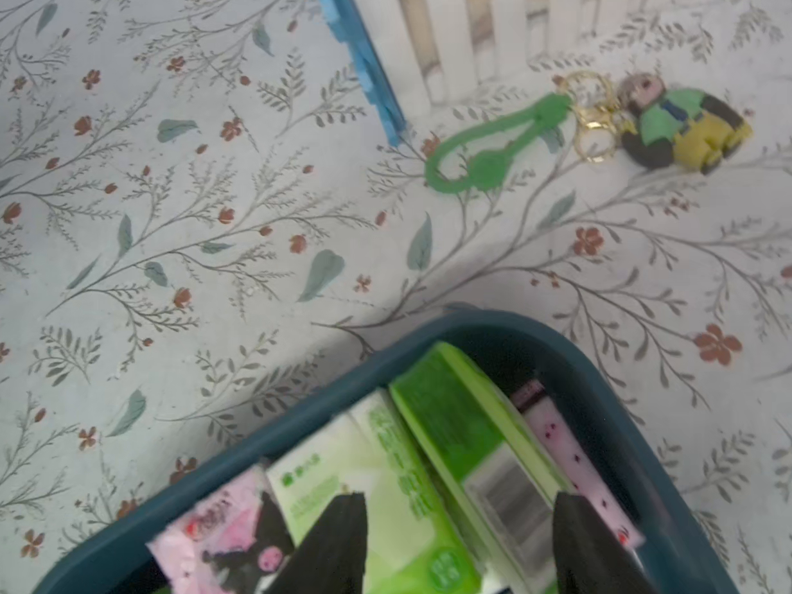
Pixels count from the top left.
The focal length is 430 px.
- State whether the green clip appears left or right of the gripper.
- right
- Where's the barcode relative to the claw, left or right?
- right
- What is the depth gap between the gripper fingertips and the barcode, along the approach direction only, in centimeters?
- about 2.2 cm
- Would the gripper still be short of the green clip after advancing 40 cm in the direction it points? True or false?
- false
